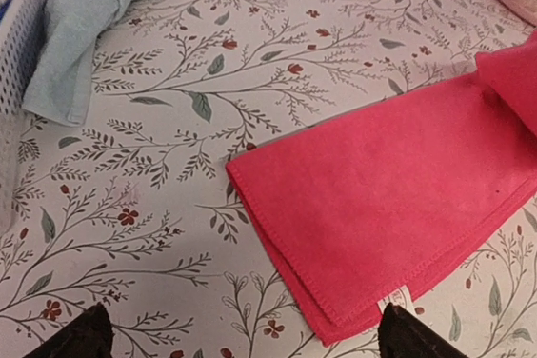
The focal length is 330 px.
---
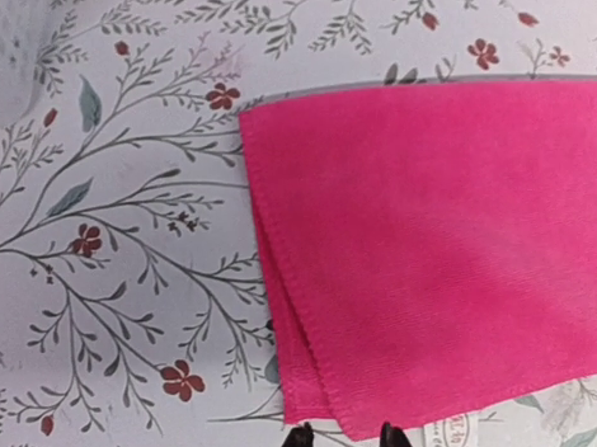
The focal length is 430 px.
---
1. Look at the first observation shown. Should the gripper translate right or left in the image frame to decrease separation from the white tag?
Right
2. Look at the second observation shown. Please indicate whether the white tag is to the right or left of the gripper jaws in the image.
Right
